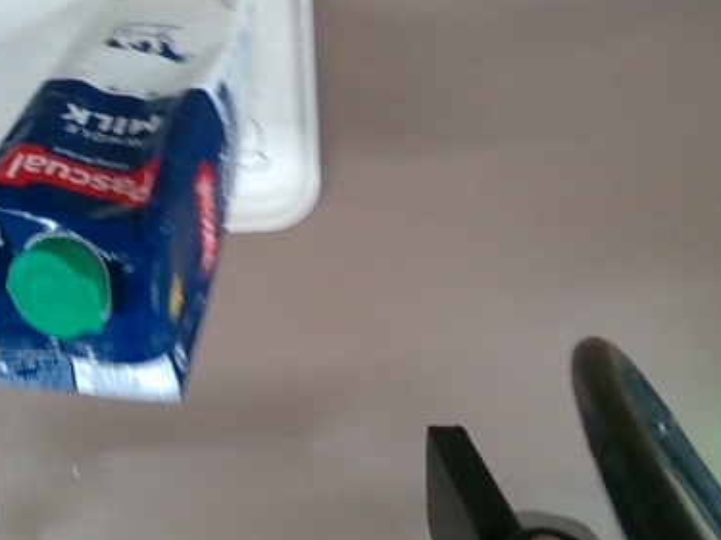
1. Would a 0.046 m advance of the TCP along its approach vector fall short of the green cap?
yes
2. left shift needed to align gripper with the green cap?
yes
